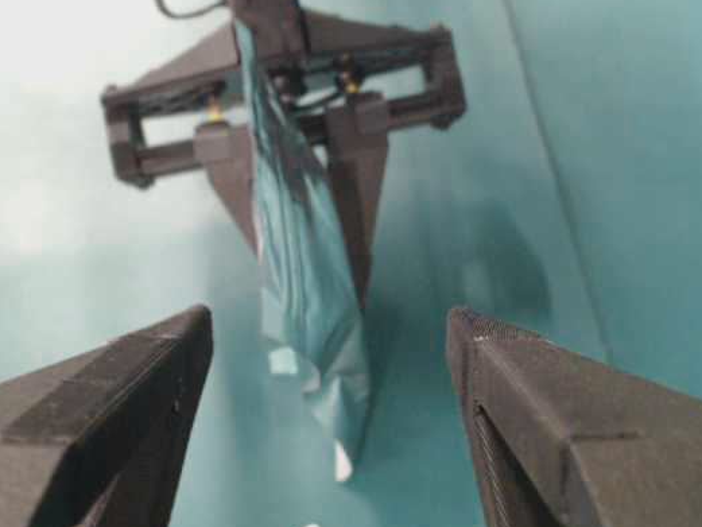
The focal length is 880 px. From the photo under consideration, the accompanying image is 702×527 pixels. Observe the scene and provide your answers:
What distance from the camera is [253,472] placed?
391 millimetres

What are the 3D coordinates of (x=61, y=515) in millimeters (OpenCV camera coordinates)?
(-31, 27, 93)

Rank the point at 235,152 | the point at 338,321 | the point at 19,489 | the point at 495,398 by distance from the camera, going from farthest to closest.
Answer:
1. the point at 235,152
2. the point at 338,321
3. the point at 495,398
4. the point at 19,489

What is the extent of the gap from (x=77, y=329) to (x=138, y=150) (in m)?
0.105

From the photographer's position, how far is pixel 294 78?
37.9cm

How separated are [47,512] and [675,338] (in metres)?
0.378

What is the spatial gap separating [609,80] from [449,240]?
0.137 metres

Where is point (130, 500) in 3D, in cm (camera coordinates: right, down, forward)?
(-3.1, 3.3, 12.1)

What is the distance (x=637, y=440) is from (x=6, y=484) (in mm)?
62

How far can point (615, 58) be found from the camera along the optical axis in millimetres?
497

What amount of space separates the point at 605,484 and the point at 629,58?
0.453 m

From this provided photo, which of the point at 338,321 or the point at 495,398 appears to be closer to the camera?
the point at 495,398

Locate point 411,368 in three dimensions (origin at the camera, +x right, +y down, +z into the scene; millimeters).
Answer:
(29, 50, 413)

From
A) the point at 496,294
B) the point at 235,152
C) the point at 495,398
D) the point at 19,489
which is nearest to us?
the point at 19,489

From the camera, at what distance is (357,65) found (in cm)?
38.4

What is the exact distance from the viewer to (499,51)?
501 millimetres

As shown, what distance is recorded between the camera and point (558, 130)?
18.72 inches

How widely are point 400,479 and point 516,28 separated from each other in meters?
0.269

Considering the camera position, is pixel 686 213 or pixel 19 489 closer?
pixel 19 489

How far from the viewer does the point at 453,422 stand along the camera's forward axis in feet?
1.313

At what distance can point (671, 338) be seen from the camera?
418 mm

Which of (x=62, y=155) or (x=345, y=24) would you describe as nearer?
(x=345, y=24)

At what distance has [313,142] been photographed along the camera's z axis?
0.369m
